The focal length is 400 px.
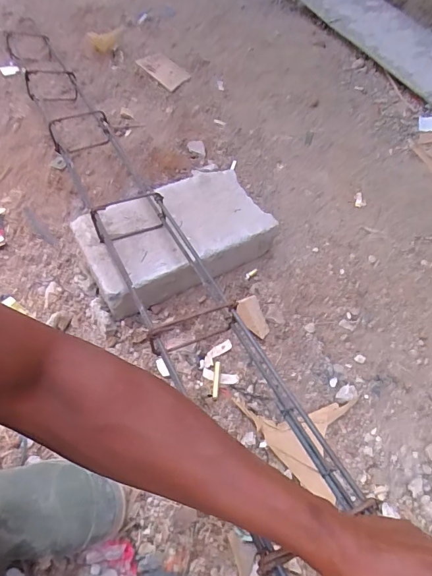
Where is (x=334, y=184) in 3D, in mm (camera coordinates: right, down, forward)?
(249, -217, 838)

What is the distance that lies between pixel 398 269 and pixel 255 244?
0.848ft

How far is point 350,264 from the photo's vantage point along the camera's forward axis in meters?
0.735

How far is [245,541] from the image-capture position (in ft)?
1.601

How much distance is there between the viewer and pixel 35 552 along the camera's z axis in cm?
45.3

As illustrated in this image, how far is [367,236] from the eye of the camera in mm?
760

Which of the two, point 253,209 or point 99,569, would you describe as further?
point 253,209

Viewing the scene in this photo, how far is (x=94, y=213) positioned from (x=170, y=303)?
7.65 inches

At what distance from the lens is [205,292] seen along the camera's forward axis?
696mm

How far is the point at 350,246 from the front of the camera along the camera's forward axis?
0.756 meters

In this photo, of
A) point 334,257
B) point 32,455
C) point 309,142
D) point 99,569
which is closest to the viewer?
point 99,569

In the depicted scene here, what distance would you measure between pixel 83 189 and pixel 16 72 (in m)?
0.546

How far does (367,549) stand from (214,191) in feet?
1.970

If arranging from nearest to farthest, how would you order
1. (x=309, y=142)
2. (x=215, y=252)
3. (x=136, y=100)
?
1. (x=215, y=252)
2. (x=309, y=142)
3. (x=136, y=100)

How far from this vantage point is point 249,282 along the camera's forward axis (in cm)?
71.4

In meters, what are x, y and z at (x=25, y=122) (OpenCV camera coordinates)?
(-0.468, -0.407, 0.984)

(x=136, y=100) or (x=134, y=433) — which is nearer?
(x=134, y=433)

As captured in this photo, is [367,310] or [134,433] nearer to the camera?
[134,433]

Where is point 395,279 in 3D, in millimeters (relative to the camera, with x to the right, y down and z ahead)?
(317, -15, 707)

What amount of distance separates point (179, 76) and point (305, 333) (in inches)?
30.27

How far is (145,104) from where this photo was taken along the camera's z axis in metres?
1.016

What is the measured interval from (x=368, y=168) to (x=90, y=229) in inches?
23.05

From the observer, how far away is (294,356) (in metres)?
0.639
